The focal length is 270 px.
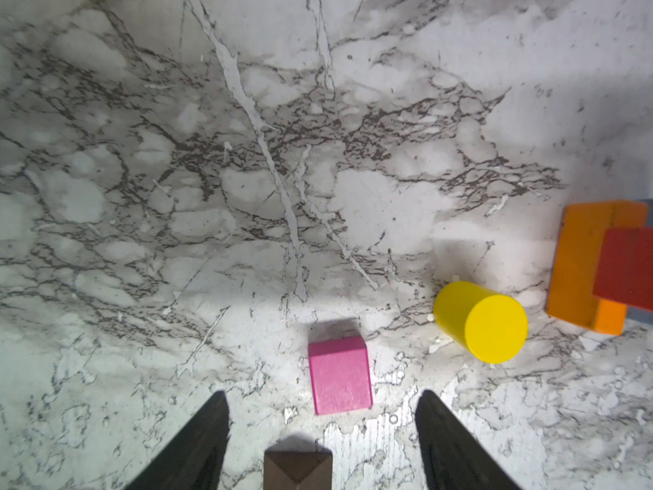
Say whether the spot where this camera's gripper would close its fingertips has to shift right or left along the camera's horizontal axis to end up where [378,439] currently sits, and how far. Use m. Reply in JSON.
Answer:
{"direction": "right", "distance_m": 0.033}

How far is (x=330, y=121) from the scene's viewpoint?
0.143m

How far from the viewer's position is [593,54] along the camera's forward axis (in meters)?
0.150

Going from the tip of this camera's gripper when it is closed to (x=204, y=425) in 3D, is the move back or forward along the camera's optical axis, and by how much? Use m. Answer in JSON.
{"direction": "back", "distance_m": 0.018}

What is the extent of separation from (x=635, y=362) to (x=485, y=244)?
0.378 feet

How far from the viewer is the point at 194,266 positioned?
14.3 centimetres

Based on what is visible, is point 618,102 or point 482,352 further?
point 618,102

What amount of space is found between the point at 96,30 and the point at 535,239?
0.248m

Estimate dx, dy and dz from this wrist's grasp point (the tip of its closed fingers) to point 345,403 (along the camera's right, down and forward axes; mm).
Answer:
(13, 22, 44)

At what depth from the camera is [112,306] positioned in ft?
0.463

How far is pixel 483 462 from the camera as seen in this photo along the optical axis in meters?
0.064

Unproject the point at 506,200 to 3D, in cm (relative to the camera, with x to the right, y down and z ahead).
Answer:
(9.8, -2.2, 15.2)

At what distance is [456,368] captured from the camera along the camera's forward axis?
0.512 feet

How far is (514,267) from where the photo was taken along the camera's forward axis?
0.155m

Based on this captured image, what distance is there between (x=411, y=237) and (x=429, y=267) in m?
0.018

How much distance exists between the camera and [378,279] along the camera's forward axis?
15.0 cm

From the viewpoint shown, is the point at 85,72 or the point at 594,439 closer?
the point at 85,72

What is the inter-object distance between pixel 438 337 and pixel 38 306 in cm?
21.4

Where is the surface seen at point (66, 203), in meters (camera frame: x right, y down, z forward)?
(-0.132, -0.019, 0.137)

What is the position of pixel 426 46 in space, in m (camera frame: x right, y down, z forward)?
(0.051, -0.095, 0.144)

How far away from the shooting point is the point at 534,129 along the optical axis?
0.150 metres

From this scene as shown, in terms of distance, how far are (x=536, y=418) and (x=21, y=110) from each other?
1.037 feet

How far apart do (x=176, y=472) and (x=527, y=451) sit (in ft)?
0.640

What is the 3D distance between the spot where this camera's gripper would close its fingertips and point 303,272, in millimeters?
67

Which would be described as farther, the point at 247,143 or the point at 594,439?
the point at 594,439
